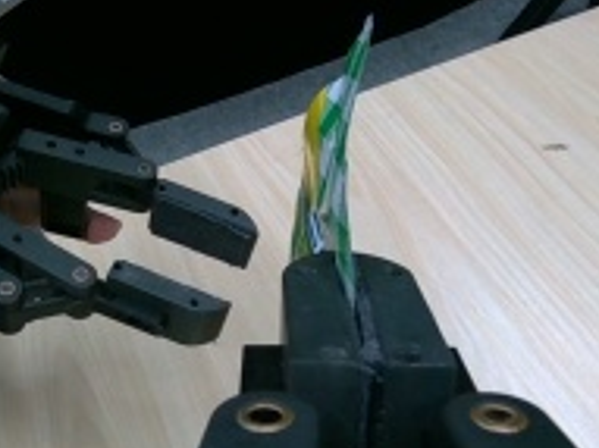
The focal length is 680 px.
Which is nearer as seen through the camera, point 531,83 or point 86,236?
point 86,236

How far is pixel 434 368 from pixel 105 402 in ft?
0.913

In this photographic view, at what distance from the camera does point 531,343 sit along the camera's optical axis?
32.7 centimetres

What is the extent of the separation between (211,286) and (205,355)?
0.146 feet

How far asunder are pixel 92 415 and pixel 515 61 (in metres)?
0.359

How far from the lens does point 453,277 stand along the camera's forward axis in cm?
35.9

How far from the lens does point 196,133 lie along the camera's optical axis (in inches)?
55.40

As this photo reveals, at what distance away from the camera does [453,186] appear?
40.4 cm

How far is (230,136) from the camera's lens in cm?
138.3

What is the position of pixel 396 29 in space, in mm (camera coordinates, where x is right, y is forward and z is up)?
(198, 1426, 396)

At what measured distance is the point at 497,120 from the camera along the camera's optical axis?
0.440 metres

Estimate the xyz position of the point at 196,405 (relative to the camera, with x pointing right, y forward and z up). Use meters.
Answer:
(-0.049, 0.319, -0.087)

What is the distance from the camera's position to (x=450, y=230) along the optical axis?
14.98 inches

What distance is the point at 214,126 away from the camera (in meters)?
1.417

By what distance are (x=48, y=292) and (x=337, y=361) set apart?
152mm

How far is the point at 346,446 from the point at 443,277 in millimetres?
288

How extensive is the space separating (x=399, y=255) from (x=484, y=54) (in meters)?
0.195

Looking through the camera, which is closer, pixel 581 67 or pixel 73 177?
pixel 73 177

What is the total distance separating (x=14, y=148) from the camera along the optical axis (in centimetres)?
23.6

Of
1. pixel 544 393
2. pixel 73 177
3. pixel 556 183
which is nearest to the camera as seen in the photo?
pixel 73 177

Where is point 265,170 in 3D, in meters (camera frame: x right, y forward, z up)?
(-0.022, 0.428, 0.033)

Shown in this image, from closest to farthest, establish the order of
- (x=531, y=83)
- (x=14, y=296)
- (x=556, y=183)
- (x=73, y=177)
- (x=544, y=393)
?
(x=14, y=296) → (x=73, y=177) → (x=544, y=393) → (x=556, y=183) → (x=531, y=83)

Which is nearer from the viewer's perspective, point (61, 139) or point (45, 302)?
point (45, 302)
